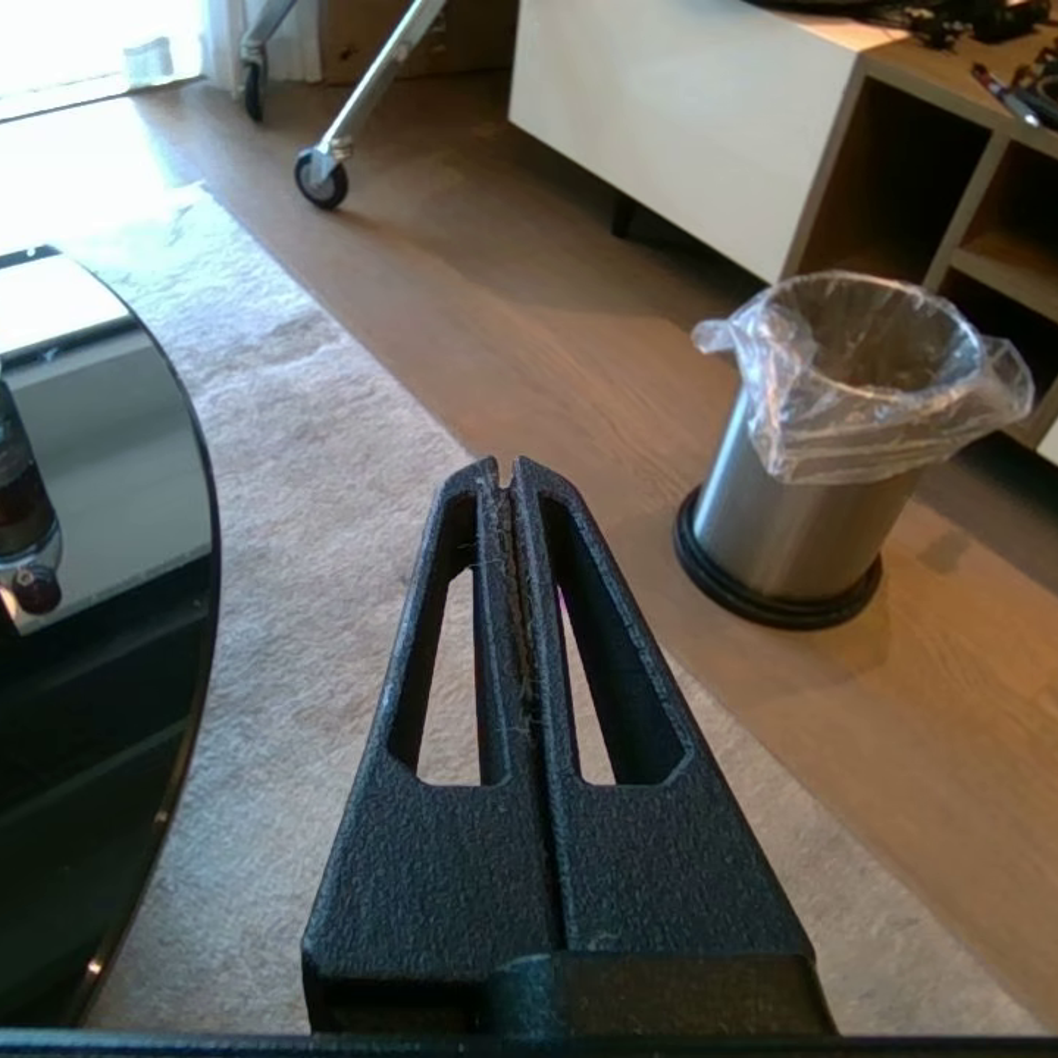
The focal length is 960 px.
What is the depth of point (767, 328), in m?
0.832
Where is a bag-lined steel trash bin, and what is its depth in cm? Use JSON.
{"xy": [804, 465], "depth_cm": 78.9}
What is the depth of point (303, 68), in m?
1.991
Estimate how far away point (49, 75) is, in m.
1.934
